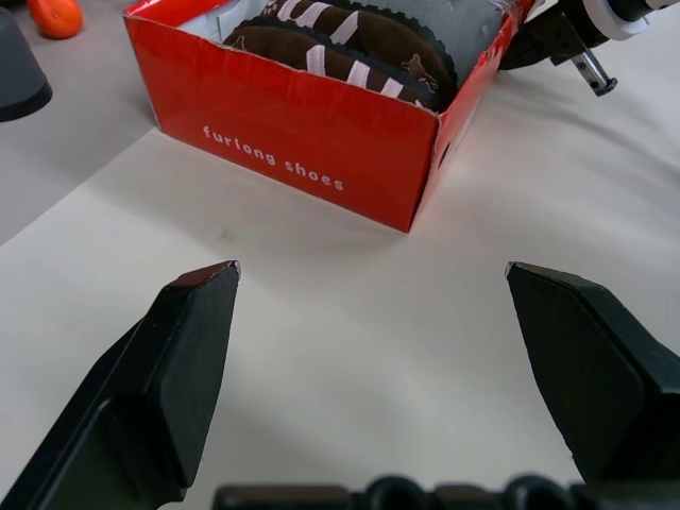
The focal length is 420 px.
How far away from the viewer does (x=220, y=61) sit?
0.701 feet

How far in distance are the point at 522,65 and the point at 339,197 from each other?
0.687 ft

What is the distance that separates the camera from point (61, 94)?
12.54 inches

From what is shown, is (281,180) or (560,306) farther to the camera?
(281,180)

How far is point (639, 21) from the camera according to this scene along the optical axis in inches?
10.54

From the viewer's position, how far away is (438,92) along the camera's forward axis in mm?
237

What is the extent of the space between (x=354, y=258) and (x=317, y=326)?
4.6 centimetres

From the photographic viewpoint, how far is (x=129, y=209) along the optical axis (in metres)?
0.236

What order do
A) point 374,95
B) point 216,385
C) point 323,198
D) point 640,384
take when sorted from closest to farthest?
point 640,384
point 216,385
point 374,95
point 323,198

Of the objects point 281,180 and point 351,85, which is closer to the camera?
point 351,85

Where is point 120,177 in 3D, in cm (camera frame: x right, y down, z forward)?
(-13.3, -4.8, 25.3)

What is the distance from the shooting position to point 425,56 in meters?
0.243

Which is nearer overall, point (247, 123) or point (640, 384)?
point (640, 384)

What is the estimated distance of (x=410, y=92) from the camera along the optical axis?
0.226m

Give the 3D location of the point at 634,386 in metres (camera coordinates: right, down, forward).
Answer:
(0.044, 0.019, 0.061)

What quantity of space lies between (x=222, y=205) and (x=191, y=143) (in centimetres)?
6.5

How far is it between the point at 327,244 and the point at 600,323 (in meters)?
0.163

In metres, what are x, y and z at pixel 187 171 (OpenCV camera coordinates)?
(-0.094, -0.053, 0.259)

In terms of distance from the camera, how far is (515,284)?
3.99 inches

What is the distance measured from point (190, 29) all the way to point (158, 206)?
0.376 feet

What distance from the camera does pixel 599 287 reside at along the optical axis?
76 millimetres

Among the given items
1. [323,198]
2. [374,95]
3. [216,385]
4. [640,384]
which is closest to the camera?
[640,384]

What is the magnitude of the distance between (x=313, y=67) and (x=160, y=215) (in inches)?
4.67
